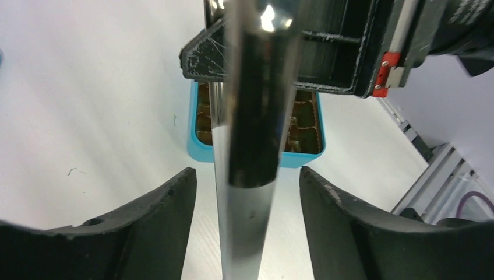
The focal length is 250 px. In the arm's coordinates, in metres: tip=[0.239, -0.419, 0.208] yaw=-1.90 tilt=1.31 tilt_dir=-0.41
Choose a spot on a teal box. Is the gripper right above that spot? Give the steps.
Teal box: pixel (295, 160)
Where the gripper would land: (201, 214)
Offset right in the picture: about 0.120 m
Offset up in the picture: about 0.074 m
Picture right, in the arm's axes = (cos(yaw), sin(yaw)) = (cos(-1.90), sin(-1.90)) = (-0.323, -0.946)
Picture up, in the arm's axes = (-sin(yaw), cos(yaw)) = (0.946, -0.323)
Move = offset right * picture right + offset up * picture up = 0.120 * (-0.323, -0.946) + 0.074 * (0.946, -0.323) = (0.031, -0.137) m
Goal = tip + move = (0.239, -0.419) + (0.031, -0.137) = (0.270, -0.556) m
Distance to move = sqrt(0.031^2 + (-0.137)^2) = 0.140 m
Lined up (within 0.02 m)? 0.140 >= 0.02, so no
